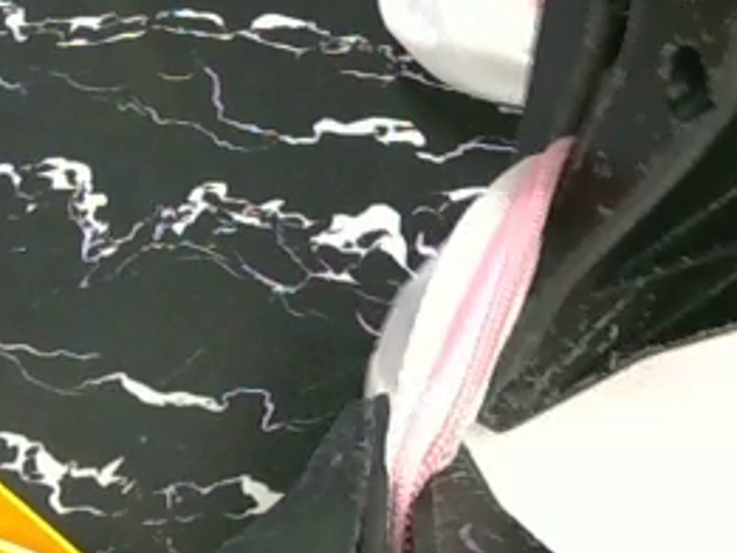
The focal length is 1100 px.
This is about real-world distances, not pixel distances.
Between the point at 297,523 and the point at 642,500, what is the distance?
0.360ft

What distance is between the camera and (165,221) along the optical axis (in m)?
0.507

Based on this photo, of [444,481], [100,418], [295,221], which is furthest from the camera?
[295,221]

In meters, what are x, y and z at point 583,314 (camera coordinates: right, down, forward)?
(0.031, 0.006, 0.158)

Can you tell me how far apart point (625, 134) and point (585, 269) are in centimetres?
2.2

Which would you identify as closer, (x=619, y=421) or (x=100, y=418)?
(x=619, y=421)

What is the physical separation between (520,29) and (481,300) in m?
0.343

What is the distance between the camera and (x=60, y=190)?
20.63 inches

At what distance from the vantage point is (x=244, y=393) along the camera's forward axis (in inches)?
18.11

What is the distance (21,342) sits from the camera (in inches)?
19.27

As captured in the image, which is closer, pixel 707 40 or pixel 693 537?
pixel 707 40

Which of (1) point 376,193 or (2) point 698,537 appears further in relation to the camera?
(1) point 376,193

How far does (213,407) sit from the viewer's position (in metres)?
0.459

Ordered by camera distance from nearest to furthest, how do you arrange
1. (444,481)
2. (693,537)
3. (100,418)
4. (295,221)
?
(444,481)
(693,537)
(100,418)
(295,221)

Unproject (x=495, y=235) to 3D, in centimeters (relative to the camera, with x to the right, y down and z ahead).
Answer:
(1.6, -0.5, 14.0)

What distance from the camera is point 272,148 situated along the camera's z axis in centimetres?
51.6

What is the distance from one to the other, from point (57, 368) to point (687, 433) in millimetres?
341

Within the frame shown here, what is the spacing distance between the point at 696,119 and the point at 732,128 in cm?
1.5

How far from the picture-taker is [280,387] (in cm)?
45.8

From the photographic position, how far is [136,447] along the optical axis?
457 mm

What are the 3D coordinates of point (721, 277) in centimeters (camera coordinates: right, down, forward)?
(5.3, 0.0, 16.2)

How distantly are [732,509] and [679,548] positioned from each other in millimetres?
15

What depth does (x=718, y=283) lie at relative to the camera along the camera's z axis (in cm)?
16.3
